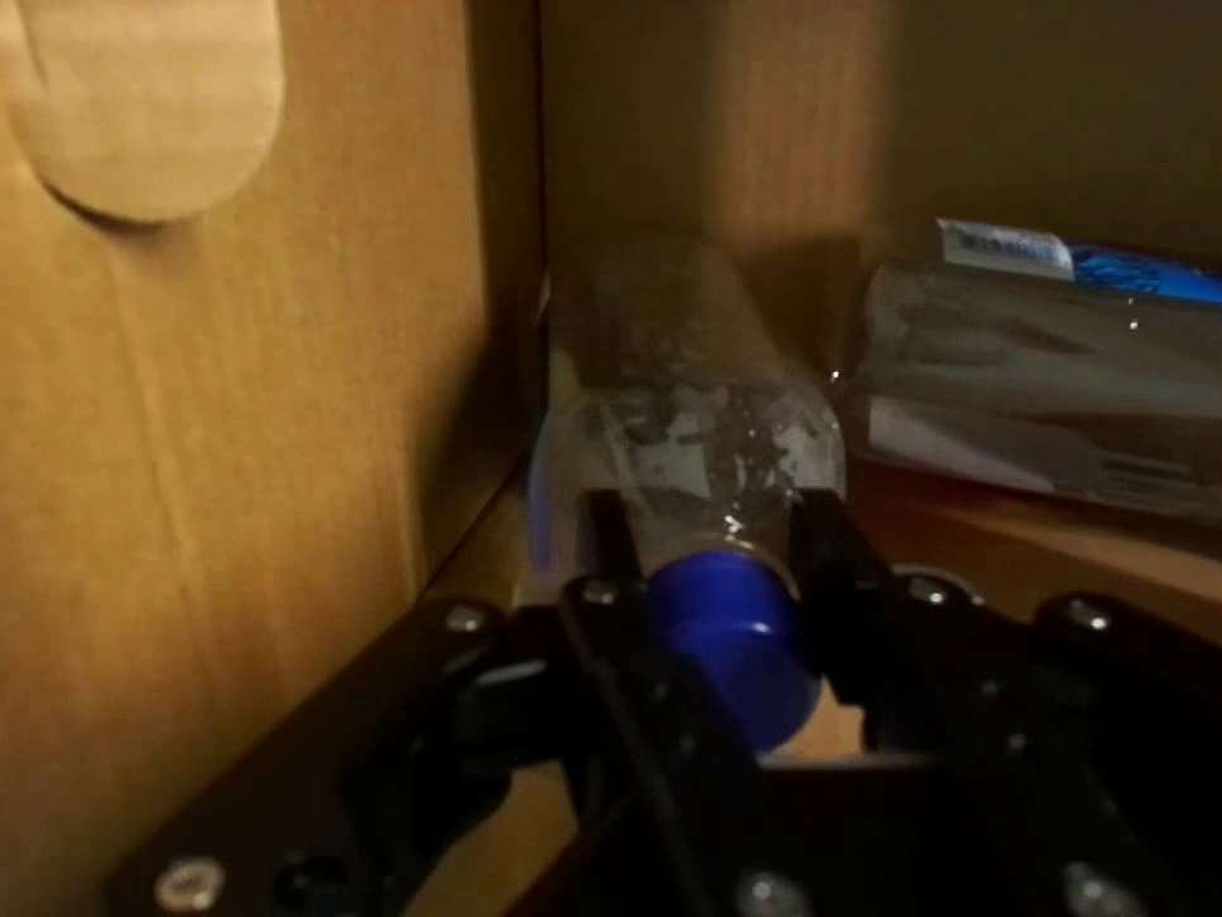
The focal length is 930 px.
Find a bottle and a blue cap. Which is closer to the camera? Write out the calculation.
Bottle: pixel (1095, 373), depth ≈ 23.8 cm
Blue cap: pixel (722, 606), depth ≈ 13.9 cm
Comparison: 13.9 < 23.8
Closer to the camera: blue cap
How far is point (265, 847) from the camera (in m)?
0.082
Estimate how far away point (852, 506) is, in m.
0.261
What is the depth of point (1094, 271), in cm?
22.8
